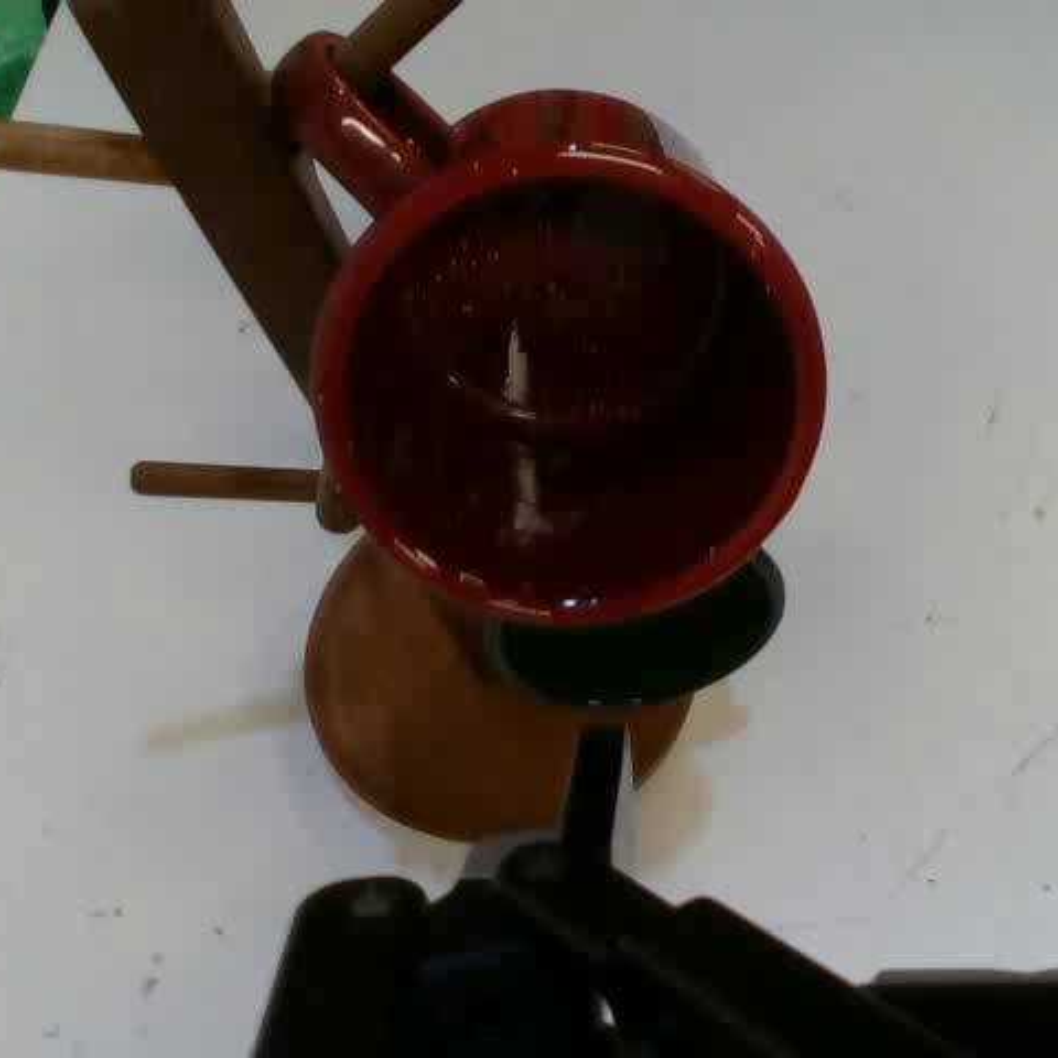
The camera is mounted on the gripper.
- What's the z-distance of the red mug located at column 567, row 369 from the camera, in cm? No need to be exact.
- around 33 cm
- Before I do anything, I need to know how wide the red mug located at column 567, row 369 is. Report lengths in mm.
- around 92 mm
